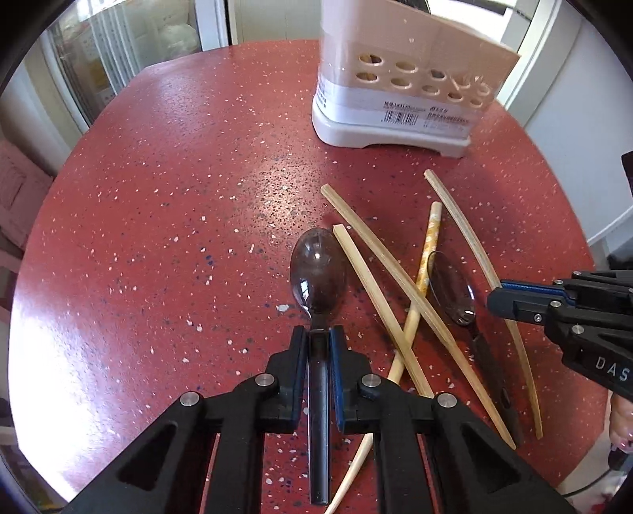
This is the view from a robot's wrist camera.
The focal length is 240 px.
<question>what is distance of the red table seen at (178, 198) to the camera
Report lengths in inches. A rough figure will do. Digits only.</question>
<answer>6</answer>
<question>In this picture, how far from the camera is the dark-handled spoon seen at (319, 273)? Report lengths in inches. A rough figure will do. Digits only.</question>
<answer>5</answer>
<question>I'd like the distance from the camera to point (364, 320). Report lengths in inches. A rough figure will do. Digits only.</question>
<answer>5</answer>
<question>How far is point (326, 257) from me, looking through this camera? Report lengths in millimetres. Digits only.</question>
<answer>136</answer>
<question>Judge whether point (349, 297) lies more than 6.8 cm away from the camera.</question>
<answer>Yes</answer>
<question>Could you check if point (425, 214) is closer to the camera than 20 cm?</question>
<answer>Yes</answer>
